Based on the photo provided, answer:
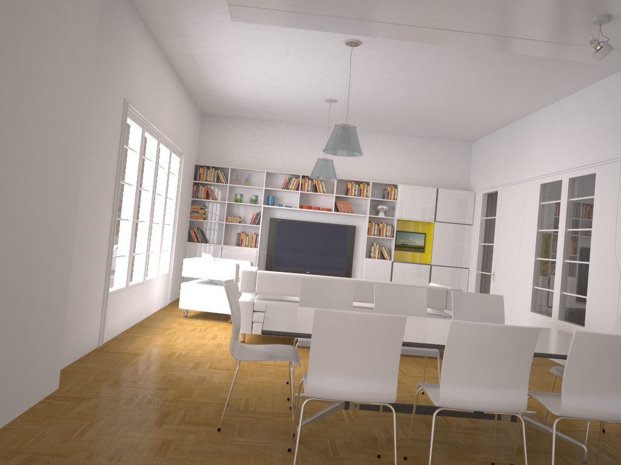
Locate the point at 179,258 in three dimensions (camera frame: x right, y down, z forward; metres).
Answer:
(-2.30, 0.66, 9.47)

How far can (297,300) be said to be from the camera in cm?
651

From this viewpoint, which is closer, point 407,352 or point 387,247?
point 407,352

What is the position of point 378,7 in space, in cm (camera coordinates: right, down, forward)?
(58, -185, 465)

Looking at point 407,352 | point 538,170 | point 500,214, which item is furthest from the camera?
point 500,214

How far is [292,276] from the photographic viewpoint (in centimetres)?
623

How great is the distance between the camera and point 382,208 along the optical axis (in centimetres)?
1021

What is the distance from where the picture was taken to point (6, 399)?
3182mm

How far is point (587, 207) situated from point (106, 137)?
5.55 meters

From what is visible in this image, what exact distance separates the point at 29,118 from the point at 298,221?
7.31 metres

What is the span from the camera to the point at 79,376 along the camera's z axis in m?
4.31

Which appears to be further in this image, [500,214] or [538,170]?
[500,214]

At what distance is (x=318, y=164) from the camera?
8.36 meters

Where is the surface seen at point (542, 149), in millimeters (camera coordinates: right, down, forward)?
(3354, -1043, 7774)

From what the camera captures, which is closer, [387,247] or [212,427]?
[212,427]

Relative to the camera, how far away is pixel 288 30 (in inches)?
229

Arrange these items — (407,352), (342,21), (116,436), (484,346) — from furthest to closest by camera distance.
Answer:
(342,21)
(407,352)
(116,436)
(484,346)

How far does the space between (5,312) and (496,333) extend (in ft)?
8.90

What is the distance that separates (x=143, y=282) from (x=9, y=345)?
3.88m

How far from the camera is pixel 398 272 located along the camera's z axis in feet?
33.3

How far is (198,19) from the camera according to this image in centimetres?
574

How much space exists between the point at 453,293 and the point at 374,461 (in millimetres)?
2030

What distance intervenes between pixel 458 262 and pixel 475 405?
769cm
